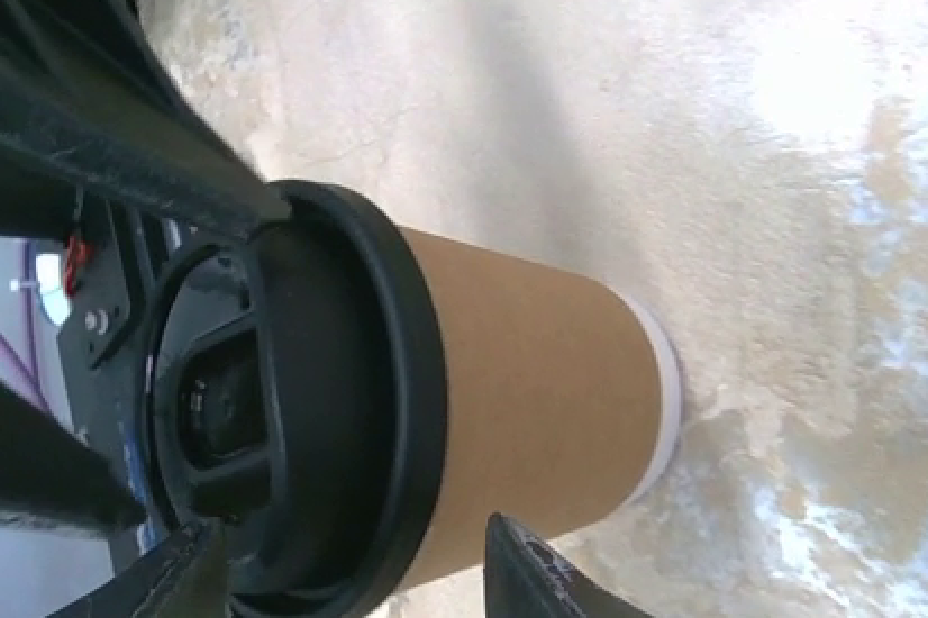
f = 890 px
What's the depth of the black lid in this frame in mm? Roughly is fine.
139

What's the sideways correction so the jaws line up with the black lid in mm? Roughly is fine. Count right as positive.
-9

